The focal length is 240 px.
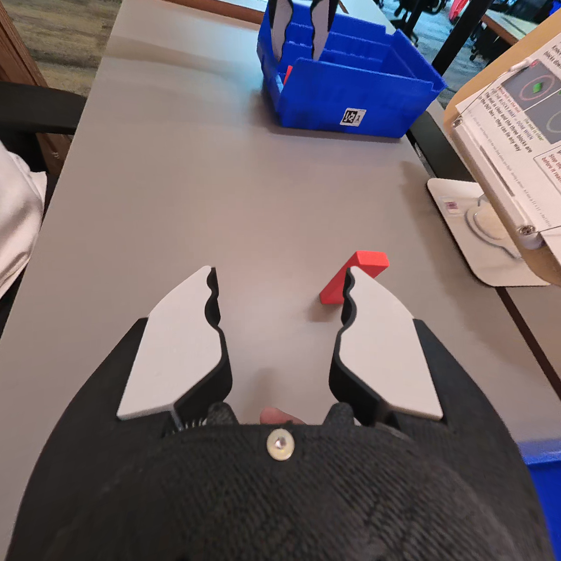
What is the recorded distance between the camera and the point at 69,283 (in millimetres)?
229

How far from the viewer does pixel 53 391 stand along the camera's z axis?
0.19 metres

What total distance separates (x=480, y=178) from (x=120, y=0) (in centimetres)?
325.5

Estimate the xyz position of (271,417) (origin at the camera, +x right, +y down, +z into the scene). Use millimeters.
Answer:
(-8, 122, 210)

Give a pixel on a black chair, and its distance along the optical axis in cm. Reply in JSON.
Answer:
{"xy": [30, 106], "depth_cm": 36.5}

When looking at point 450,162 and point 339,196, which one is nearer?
point 339,196

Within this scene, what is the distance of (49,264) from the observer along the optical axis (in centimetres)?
23.3

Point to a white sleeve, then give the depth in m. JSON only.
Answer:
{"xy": [18, 212], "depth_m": 0.282}

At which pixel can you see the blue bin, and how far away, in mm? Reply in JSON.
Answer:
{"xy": [349, 91], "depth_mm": 383}

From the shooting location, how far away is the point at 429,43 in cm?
327.5

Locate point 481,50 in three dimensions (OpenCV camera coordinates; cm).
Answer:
(130.4, -149.2, 152.8)

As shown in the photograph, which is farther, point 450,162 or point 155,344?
point 450,162

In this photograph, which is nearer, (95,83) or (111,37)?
(95,83)

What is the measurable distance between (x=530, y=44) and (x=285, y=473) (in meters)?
0.54

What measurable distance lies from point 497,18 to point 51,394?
102.12 inches

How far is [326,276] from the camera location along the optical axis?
29.9cm

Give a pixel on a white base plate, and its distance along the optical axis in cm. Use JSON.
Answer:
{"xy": [473, 236], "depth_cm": 39.2}

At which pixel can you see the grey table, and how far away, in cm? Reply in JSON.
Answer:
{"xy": [212, 182], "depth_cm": 32.9}

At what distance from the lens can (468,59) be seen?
333.0 cm

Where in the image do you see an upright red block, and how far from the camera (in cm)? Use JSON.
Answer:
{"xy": [371, 260], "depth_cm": 20.7}

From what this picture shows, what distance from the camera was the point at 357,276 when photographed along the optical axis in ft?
0.38

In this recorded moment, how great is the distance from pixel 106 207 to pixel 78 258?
0.07 m

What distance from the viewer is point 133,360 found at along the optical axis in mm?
72
